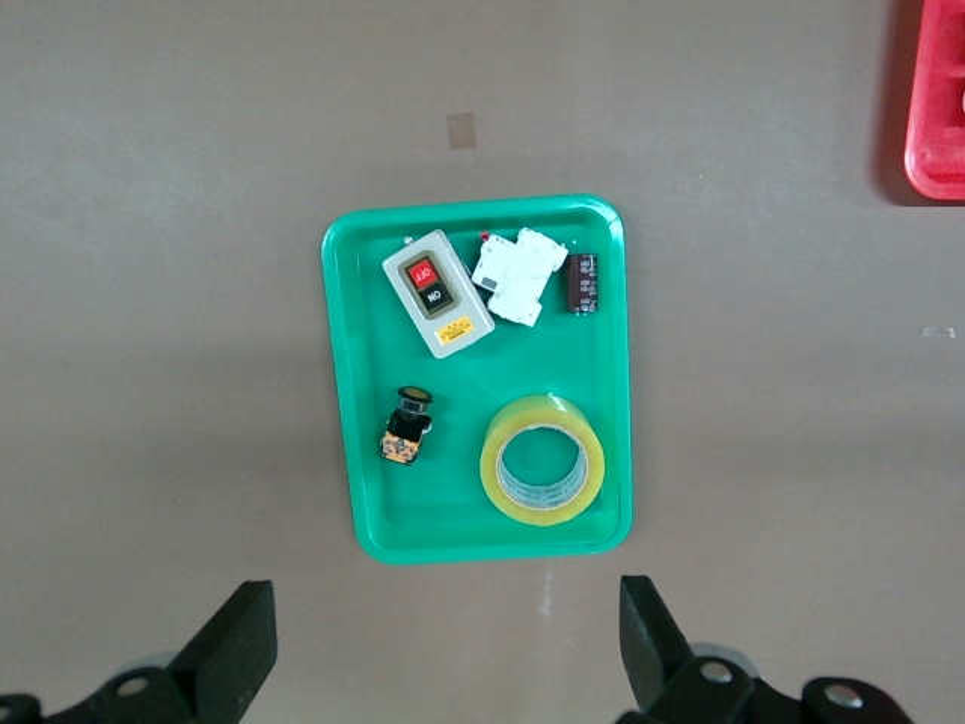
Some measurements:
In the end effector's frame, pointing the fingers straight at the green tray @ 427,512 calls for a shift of 5 cm left and 12 cm down.
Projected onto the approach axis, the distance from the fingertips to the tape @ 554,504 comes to 36 cm.
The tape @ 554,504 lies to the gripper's right.
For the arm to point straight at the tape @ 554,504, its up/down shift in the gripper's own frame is 9 cm down.
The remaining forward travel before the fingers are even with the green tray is 41 cm.
